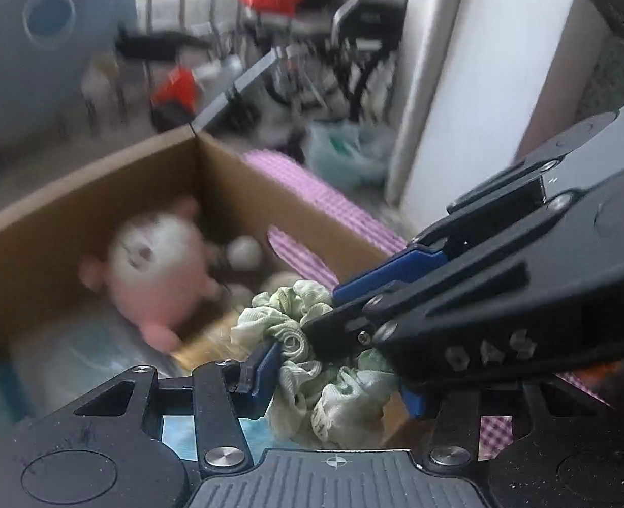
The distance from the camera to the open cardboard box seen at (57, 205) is 23.3 centimetres.
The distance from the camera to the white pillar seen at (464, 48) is 78.7 centimetres.
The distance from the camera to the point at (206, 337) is 24.6 centimetres.
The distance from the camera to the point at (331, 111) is 120.2 centimetres.
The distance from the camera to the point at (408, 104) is 98.0 centimetres.
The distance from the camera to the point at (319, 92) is 113.8 centimetres.
